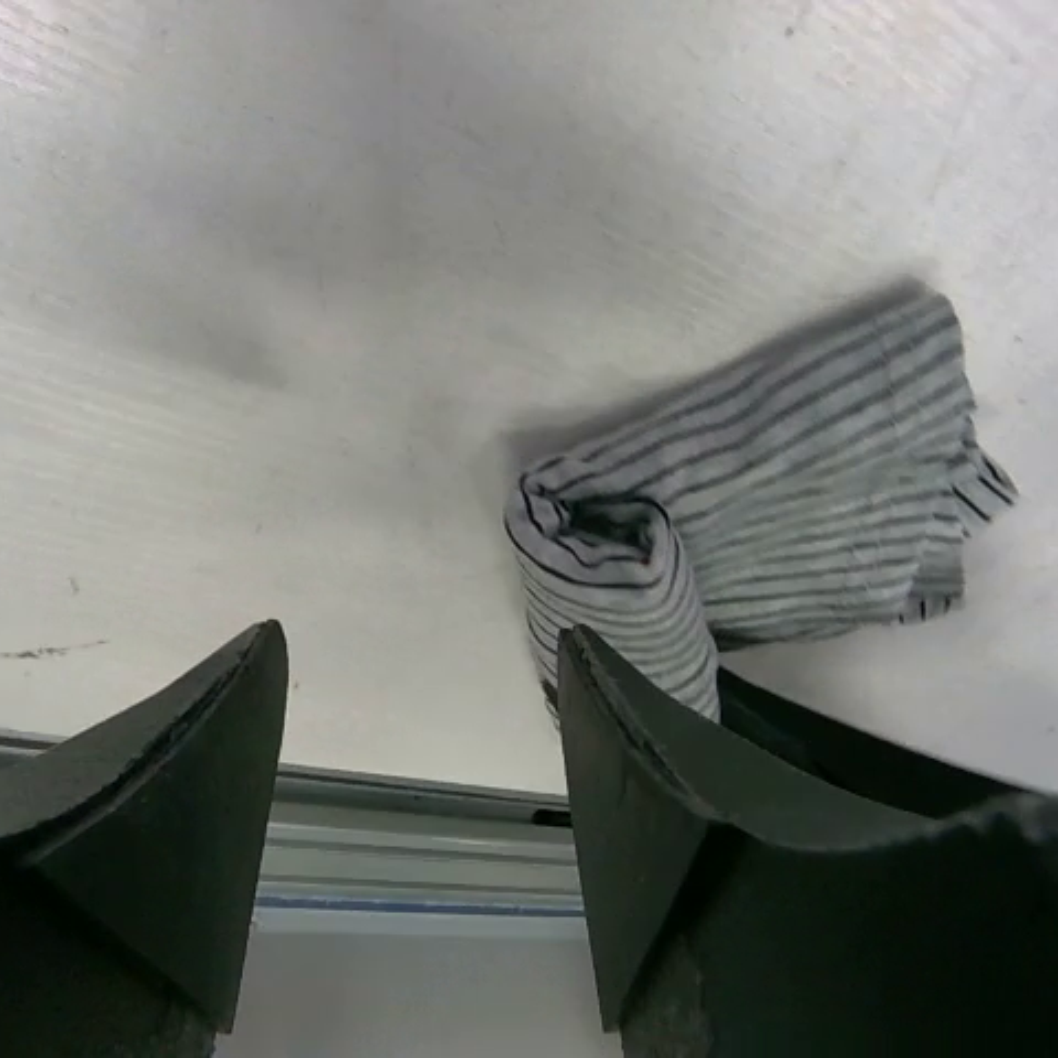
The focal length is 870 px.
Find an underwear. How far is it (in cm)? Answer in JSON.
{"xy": [746, 519], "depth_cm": 22.1}
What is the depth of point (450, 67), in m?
0.144
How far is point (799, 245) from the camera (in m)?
0.181
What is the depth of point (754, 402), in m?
0.201
